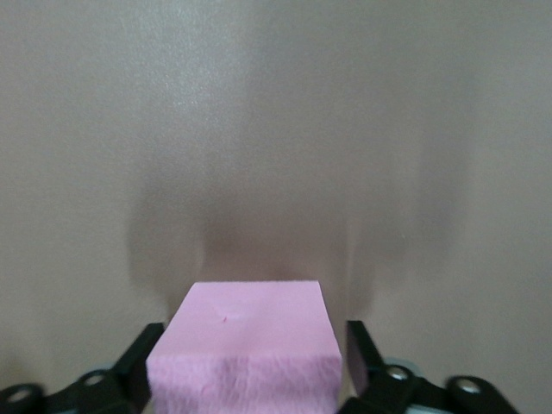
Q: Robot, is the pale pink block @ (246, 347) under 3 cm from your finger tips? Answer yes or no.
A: no
